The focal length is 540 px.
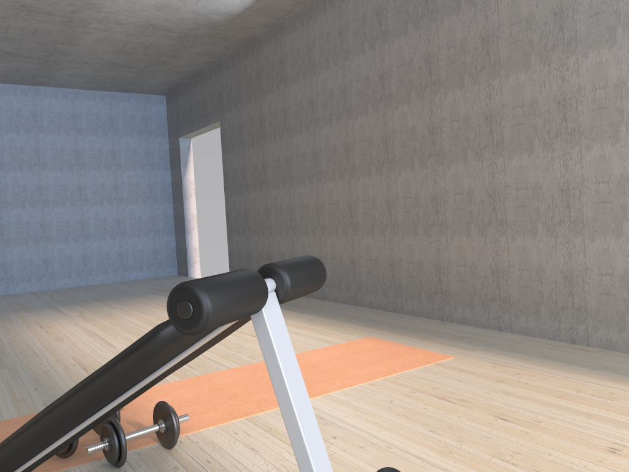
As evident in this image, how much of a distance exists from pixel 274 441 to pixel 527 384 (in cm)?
122

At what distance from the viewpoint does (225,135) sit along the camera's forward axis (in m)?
6.74

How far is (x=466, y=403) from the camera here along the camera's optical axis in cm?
230

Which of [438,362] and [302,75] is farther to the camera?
[302,75]

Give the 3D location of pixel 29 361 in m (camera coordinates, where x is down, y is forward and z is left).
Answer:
(0.80, 3.48, 1.82)

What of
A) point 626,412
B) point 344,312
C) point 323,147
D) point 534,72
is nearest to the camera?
point 626,412

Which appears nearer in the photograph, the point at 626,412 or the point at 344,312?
the point at 626,412

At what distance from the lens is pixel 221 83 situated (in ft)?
22.0

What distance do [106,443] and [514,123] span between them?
282 centimetres

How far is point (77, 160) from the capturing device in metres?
7.66

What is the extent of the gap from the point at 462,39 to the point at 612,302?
6.27ft

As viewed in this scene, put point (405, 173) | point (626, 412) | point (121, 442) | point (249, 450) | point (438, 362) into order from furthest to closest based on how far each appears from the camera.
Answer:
point (405, 173)
point (438, 362)
point (626, 412)
point (249, 450)
point (121, 442)

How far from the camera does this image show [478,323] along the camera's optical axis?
3692mm

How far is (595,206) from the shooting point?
2.98 m

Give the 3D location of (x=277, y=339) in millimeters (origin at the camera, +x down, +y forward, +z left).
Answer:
(186, 980, 67)

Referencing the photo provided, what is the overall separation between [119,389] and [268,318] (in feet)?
1.10

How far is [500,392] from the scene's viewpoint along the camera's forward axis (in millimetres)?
2413

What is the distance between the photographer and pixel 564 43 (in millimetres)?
3056

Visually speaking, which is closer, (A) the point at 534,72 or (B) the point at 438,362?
(B) the point at 438,362

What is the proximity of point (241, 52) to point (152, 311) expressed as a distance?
3.08 meters

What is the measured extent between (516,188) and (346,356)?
147 centimetres

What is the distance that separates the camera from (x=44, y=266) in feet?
24.4

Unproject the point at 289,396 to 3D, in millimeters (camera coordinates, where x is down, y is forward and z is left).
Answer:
(282, 959, 45)
